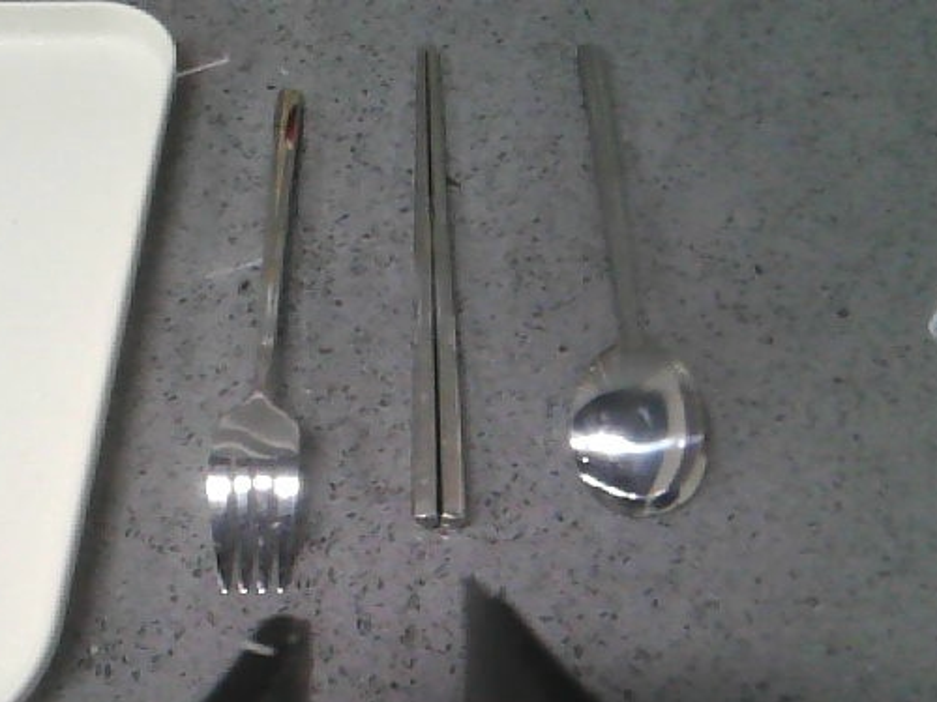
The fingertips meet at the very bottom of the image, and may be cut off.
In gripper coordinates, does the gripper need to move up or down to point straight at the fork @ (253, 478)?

down

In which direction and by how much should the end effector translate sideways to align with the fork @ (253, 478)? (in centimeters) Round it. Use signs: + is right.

-4

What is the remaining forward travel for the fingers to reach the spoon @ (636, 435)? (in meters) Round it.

0.14

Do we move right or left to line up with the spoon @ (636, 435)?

right

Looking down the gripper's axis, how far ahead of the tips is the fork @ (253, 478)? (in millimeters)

127

